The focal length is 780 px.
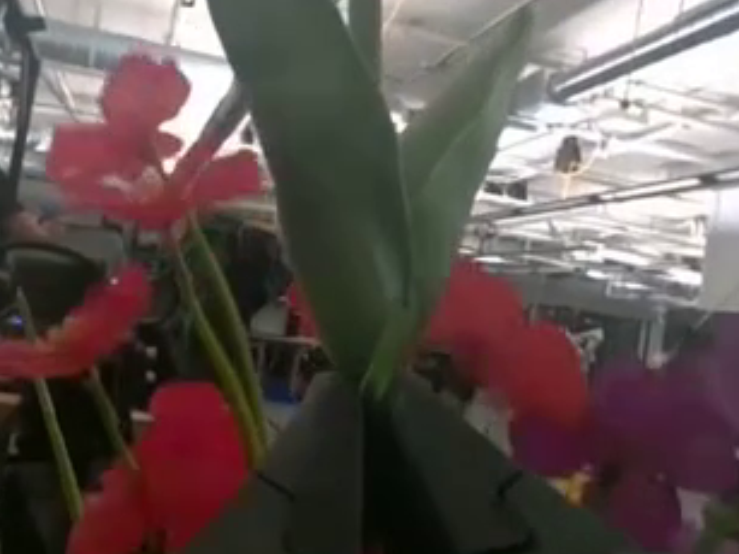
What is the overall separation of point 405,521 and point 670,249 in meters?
4.999

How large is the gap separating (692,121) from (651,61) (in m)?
0.637

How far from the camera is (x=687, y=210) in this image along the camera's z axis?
4740mm

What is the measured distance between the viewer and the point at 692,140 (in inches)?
187.33

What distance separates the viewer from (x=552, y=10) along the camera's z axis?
397.0 cm

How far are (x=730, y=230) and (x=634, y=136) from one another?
752mm

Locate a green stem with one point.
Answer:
(302,121)

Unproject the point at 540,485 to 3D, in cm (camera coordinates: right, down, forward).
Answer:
(1.6, 1.9, 7.4)

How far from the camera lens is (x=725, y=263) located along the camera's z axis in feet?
15.033

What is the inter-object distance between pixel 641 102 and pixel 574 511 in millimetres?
4783

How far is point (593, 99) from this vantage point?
4.566 m

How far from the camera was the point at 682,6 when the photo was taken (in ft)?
12.608

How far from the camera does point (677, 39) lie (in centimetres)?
388.4

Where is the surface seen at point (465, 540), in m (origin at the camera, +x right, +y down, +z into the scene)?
(0.008, 0.022, 0.065)

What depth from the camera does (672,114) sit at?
14.905 ft
